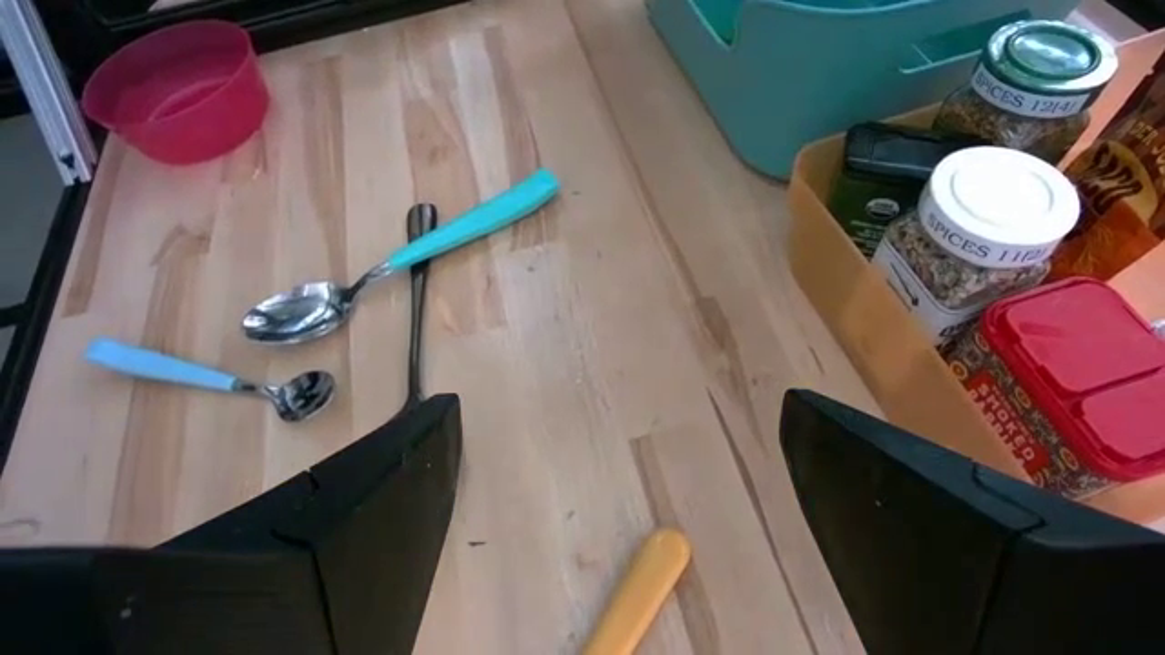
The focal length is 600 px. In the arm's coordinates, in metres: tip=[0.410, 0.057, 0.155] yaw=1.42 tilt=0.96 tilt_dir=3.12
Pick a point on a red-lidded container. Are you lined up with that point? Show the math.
Red-lidded container: at (1074, 346)
Spot straight below the gripper: (674, 585)
Offset right in the image ≈ 0.137 m
Offset up in the image ≈ 0.055 m
Image right, in the arm's axes = (cos(yaw), sin(yaw)) = (cos(1.42), sin(1.42)) = (0.150, 0.989)
Image up, in the arm's axes = (-sin(yaw), cos(yaw)) = (-0.989, 0.150)
Move = offset right · image right + offset up · image up = 0.137 · (0.150, 0.989) + 0.055 · (-0.989, 0.150) = (-0.034, 0.144) m
Target = tip + move = (0.410, 0.057) + (-0.034, 0.144) = (0.376, 0.201) m
Length of the move = √((-0.034)² + 0.144²) = 0.148 m
Lined up (within 0.02 m)? 0.148 ≥ 0.02, so no
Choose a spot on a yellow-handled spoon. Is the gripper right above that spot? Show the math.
Yellow-handled spoon: at (627, 592)
Spot straight below the gripper: (674, 585)
Offset right in the image ≈ -0.019 m
Offset up in the image ≈ -0.003 m
Image right, in the arm's axes = (cos(yaw), sin(yaw)) = (cos(1.42), sin(1.42)) = (0.150, 0.989)
Image up, in the arm's axes = (-sin(yaw), cos(yaw)) = (-0.989, 0.150)
Move = offset right · image right + offset up · image up = -0.019 · (0.150, 0.989) + (-0.003) · (-0.989, 0.150) = (0.000, -0.019) m
Target = tip + move = (0.410, 0.057) + (0.000, -0.019) = (0.410, 0.038) m
Length of the move = √(0.000² + (-0.019)²) = 0.019 m
Lined up (within 0.02 m)? 0.019 < 0.02, so yes
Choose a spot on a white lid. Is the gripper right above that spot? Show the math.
White lid: at (992, 191)
Spot straight below the gripper: (674, 585)
Offset right in the image ≈ 0.118 m
Offset up in the image ≈ 0.100 m
Image right, in the arm's axes = (cos(yaw), sin(yaw)) = (cos(1.42), sin(1.42)) = (0.150, 0.989)
Image up, in the arm's axes = (-sin(yaw), cos(yaw)) = (-0.989, 0.150)
Move = offset right · image right + offset up · image up = 0.118 · (0.150, 0.989) + 0.100 · (-0.989, 0.150) = (-0.081, 0.132) m
Target = tip + move = (0.410, 0.057) + (-0.081, 0.132) = (0.329, 0.189) m
Length of the move = √((-0.081)² + 0.132²) = 0.155 m
Lined up (within 0.02 m)? 0.155 ≥ 0.02, so no
